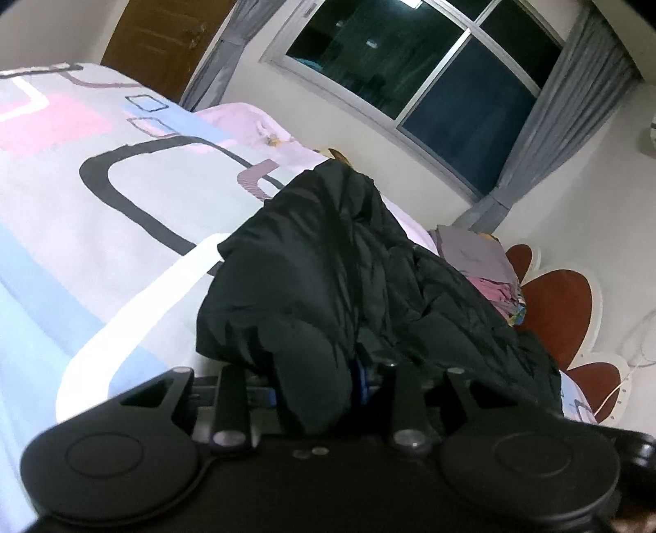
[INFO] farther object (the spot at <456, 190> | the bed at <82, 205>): The spot at <456, 190>.
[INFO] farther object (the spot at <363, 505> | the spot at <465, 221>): The spot at <465, 221>.
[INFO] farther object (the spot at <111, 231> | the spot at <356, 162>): The spot at <356, 162>.
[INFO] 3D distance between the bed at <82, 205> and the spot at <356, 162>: 1.70 metres.
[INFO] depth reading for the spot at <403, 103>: 1.55 metres.
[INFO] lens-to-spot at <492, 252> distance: 1.55 metres.
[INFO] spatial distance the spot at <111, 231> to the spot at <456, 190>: 1.97 metres.
